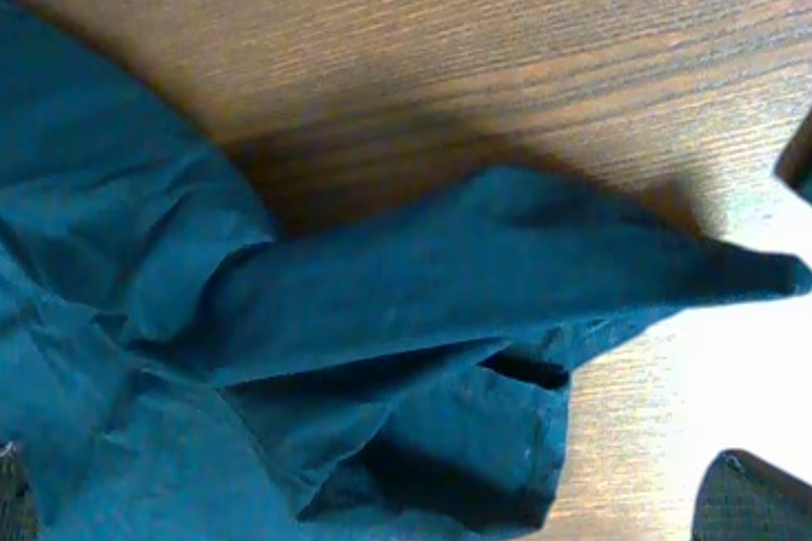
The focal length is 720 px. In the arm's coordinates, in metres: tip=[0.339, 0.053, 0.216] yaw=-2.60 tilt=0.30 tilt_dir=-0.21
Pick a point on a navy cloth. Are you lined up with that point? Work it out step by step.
Navy cloth: pixel (278, 400)
Where the gripper would land: (476, 201)
Error right in the image ≈ -0.072 m
Error up in the image ≈ -0.077 m
Image right, in the arm's axes = (cos(yaw), sin(yaw)) = (cos(-2.60), sin(-2.60)) = (-0.857, -0.516)
Image up, in the arm's axes = (-sin(yaw), cos(yaw)) = (0.516, -0.857)
Move = error right × image right + error up × image up = -0.072 × (-0.857, -0.516) + (-0.077) × (0.516, -0.857) = (0.022, 0.103) m
Goal = tip + move = (0.339, 0.053) + (0.022, 0.103) = (0.361, 0.156) m
Length of the move = √(0.022² + 0.103²) = 0.105 m
Lined up (within 0.02 m)? 0.105 ≥ 0.02, so no
